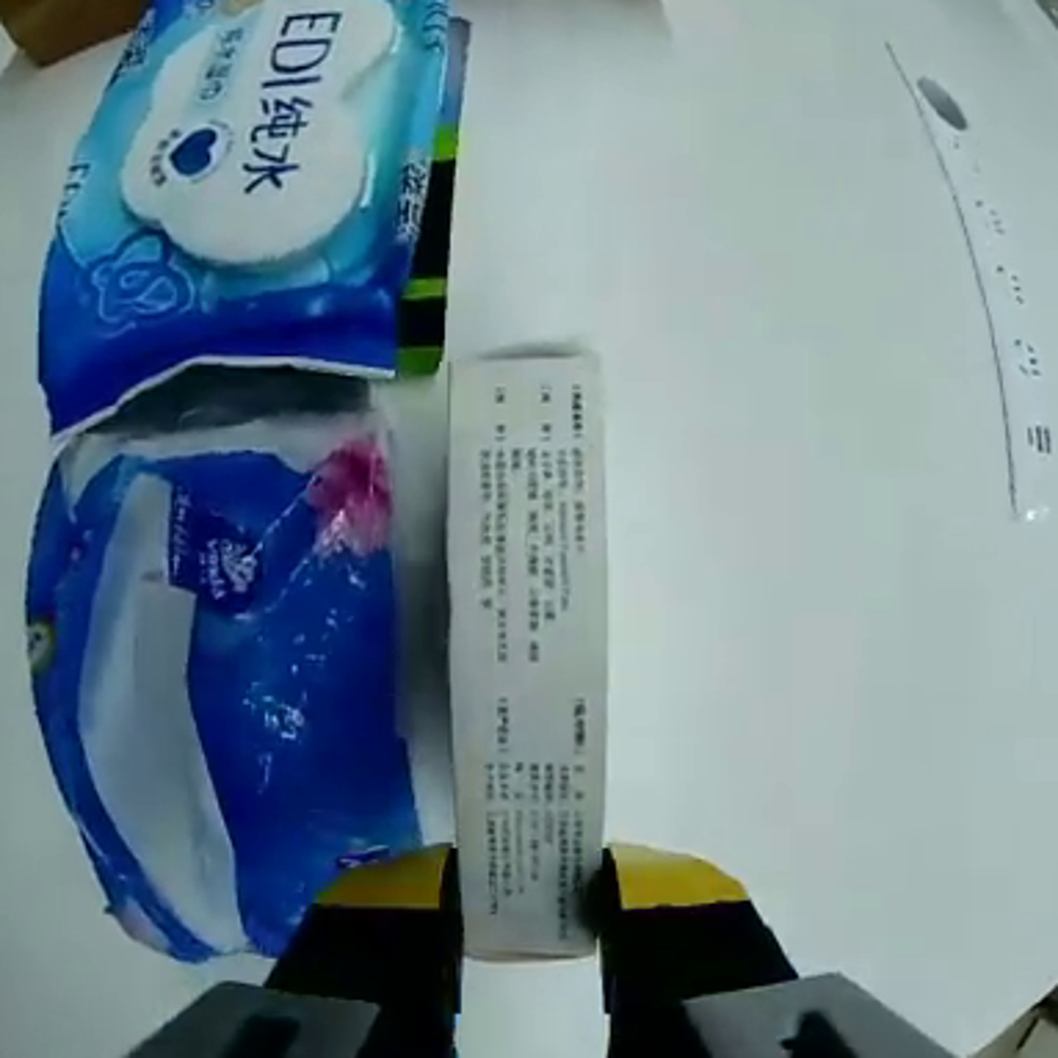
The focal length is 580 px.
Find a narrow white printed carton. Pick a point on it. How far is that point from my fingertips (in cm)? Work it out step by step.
Where the fingertips would meet: pixel (579, 832), depth ≈ 12.8 cm
Narrow white printed carton: pixel (529, 647), depth ≈ 10.0 cm
Forward = object depth - fingertip depth = 10.0 - 12.8 = -2.8 cm
Right of the fingertips ≈ -1.2 cm
Down from the fingertips ≈ -4.6 cm
Straight-line distance = √(forward² + right² + down²) = √((-2.8)² + (-1.2)² + (-4.6)²) = 5.5 cm
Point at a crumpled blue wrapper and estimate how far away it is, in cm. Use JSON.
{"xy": [211, 689], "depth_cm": 9.2}
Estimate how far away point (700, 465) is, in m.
0.171
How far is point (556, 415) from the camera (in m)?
0.098
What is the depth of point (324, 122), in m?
0.108
